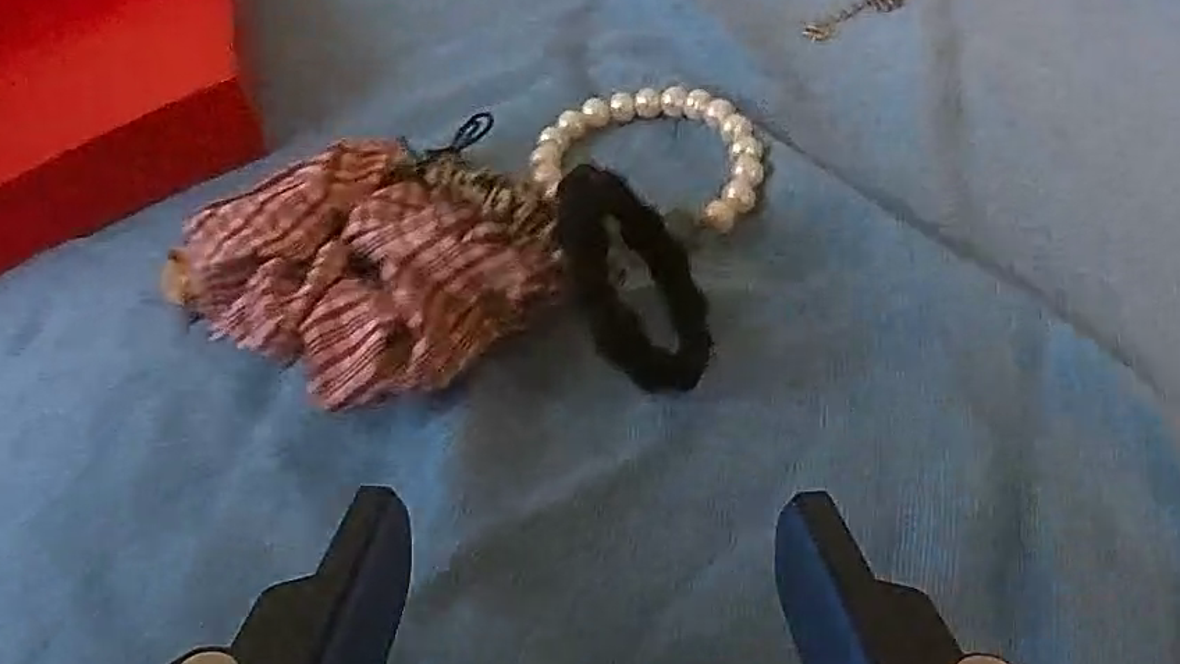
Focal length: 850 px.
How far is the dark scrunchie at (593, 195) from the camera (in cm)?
19.7
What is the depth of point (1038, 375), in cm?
19.0
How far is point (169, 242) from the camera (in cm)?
27.5
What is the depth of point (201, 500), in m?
0.20
